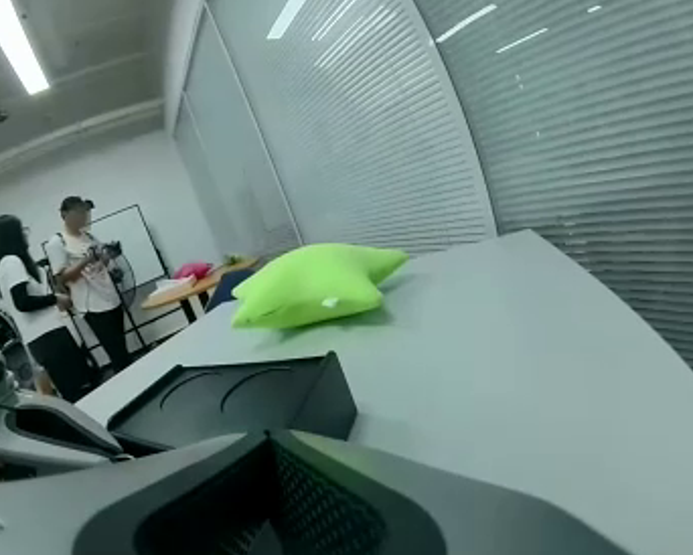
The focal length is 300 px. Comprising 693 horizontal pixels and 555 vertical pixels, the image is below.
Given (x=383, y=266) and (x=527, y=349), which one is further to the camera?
(x=383, y=266)

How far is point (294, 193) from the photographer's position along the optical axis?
1552 mm

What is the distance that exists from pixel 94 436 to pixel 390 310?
1.562 ft

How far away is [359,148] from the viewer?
1073 millimetres

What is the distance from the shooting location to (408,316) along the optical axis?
504mm

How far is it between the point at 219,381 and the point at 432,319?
0.319 metres

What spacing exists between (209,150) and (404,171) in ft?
6.448

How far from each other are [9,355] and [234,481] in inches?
134.58

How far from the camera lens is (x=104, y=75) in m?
2.211

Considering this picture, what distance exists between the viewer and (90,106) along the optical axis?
7.875ft

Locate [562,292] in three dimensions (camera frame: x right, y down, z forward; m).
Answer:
(0.309, 0.020, 0.411)

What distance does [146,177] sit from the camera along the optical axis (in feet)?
9.905

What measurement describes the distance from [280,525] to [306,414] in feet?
0.487

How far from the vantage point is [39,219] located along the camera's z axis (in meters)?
2.371

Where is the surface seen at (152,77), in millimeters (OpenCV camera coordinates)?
(-2019, -2256, 2598)

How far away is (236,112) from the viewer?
5.437ft

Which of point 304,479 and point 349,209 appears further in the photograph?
point 349,209

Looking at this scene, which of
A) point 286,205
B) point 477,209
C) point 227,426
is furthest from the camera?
point 286,205

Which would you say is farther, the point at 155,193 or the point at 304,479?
the point at 155,193

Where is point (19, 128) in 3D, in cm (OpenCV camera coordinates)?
(-349.0, -173.7, 199.8)

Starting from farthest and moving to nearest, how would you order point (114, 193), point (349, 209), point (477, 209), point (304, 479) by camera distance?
1. point (114, 193)
2. point (349, 209)
3. point (477, 209)
4. point (304, 479)

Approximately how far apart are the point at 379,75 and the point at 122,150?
136.51 inches

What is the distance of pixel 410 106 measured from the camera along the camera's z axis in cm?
84.1
